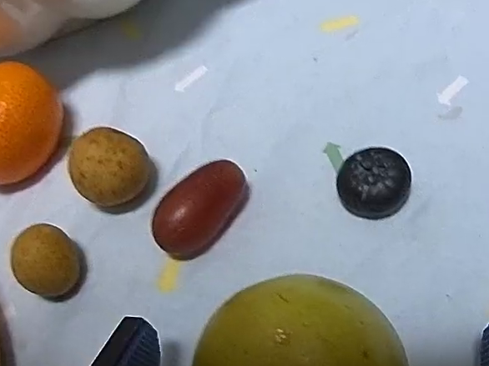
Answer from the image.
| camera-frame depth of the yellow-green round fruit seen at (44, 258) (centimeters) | 13.4 |
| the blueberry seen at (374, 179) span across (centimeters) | 2.1 |
